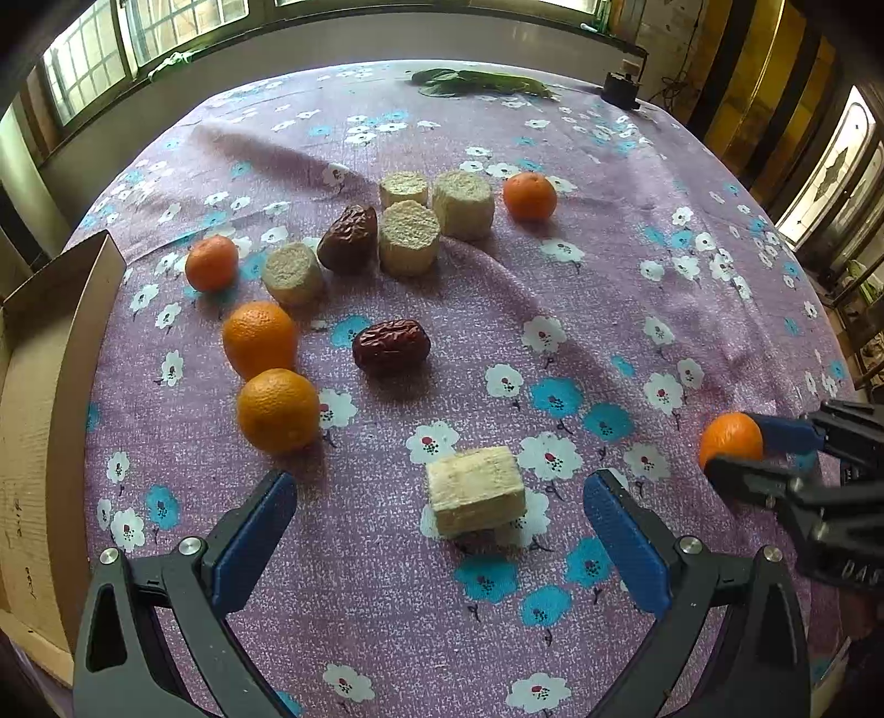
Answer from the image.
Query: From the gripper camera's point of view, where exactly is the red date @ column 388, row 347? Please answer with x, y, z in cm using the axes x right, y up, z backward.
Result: [-2.1, 1.0, -13.2]
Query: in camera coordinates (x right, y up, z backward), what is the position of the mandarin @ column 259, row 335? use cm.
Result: [-7.1, 1.4, -11.9]
